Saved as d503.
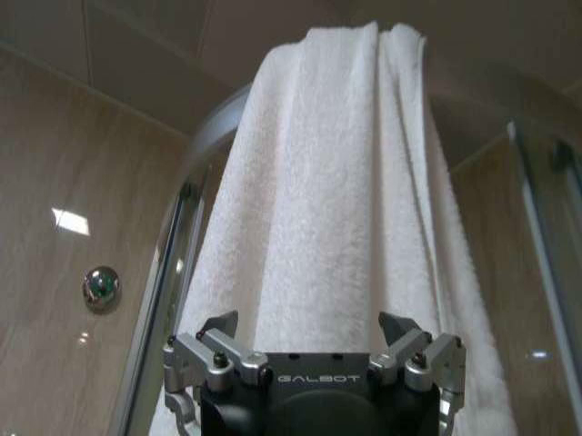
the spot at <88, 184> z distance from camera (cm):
98.0
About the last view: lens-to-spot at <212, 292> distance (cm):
22.6
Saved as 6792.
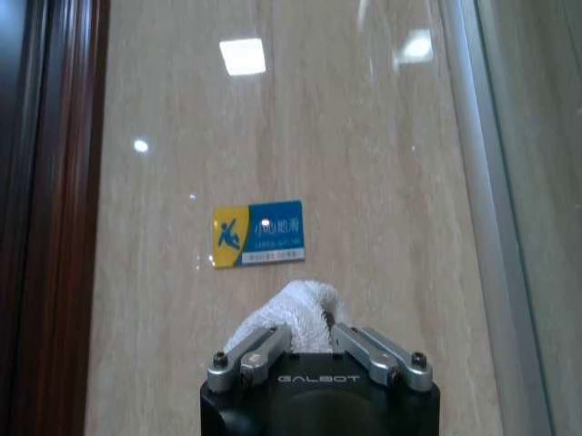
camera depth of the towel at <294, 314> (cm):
16.8
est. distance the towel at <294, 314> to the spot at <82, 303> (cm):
31.8
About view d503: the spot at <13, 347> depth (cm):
77.6
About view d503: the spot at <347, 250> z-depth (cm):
20.4
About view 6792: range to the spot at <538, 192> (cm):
34.8
